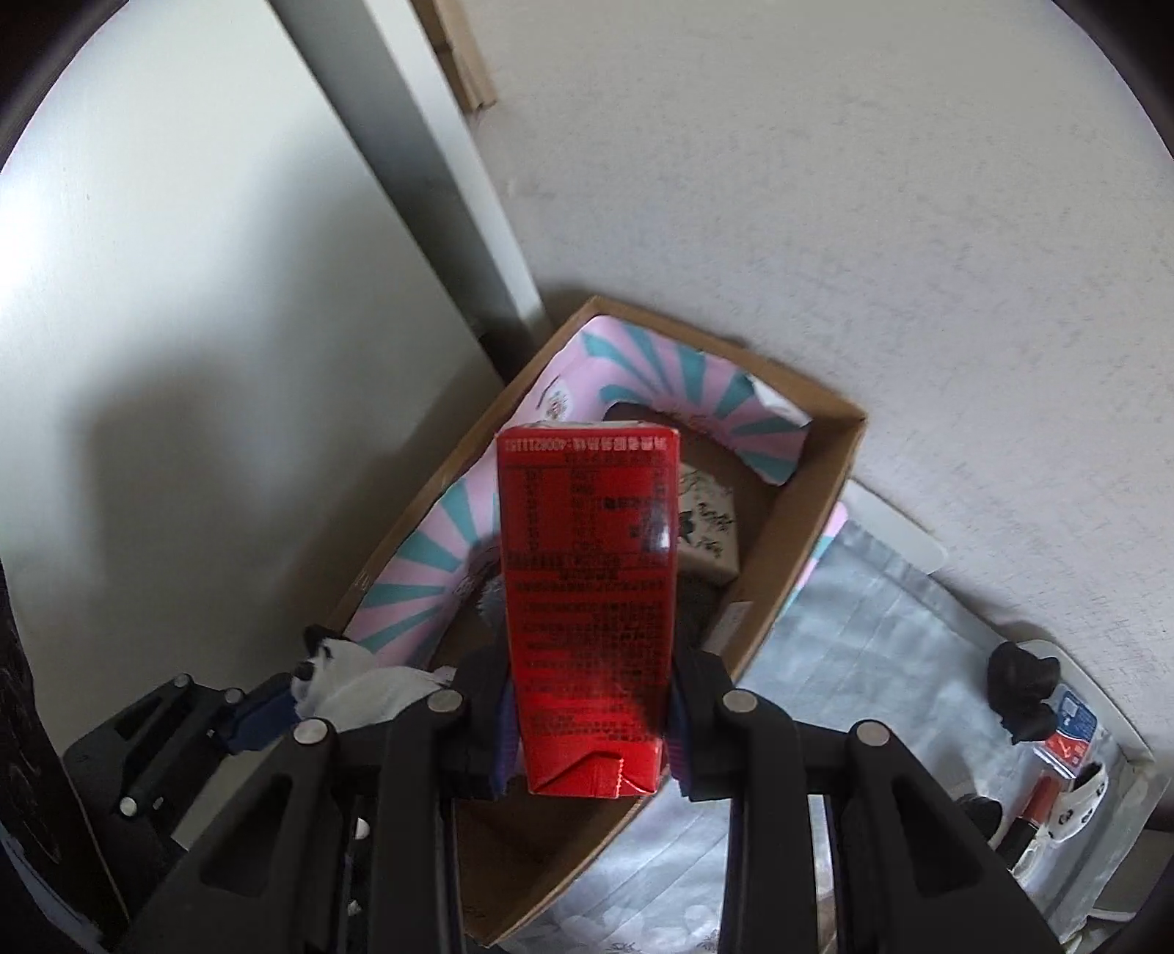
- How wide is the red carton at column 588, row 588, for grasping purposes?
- About 3.1 centimetres
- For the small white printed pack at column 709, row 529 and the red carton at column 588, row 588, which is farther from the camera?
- The small white printed pack
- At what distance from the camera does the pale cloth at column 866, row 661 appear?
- About 23.1 centimetres
